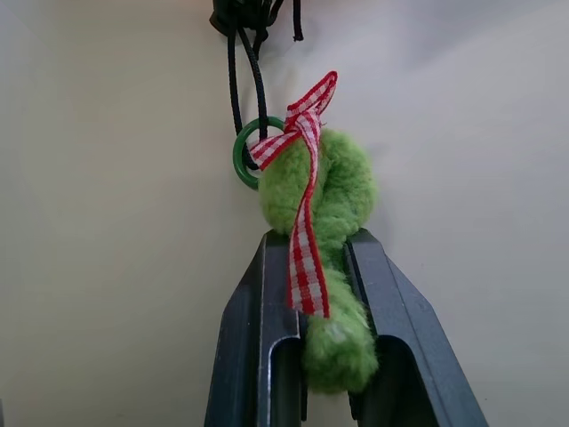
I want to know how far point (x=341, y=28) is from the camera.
~13.6 centimeters
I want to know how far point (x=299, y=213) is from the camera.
~8.1 centimeters
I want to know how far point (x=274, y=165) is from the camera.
~8.6 centimeters
